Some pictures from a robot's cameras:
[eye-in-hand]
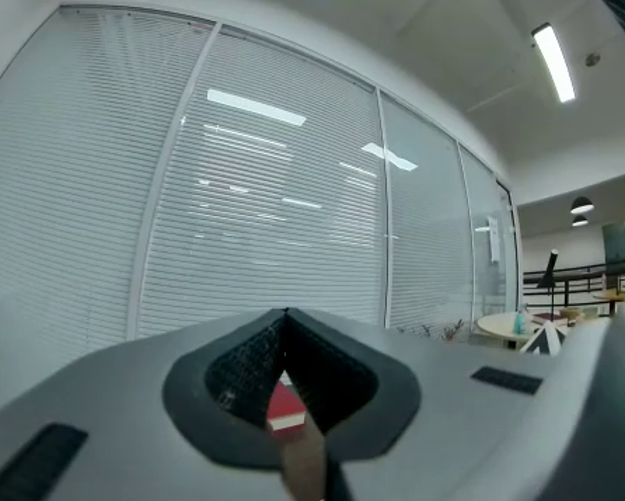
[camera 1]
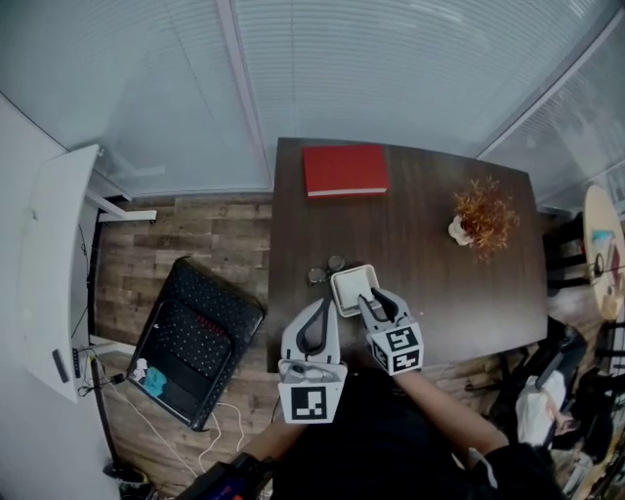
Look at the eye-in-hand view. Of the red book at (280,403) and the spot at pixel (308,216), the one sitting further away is the spot at pixel (308,216).
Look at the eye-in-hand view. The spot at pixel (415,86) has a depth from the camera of 1.452 meters.
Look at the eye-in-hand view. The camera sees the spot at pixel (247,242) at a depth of 0.767 meters.
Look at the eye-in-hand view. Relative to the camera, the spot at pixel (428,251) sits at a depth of 1.281 meters.
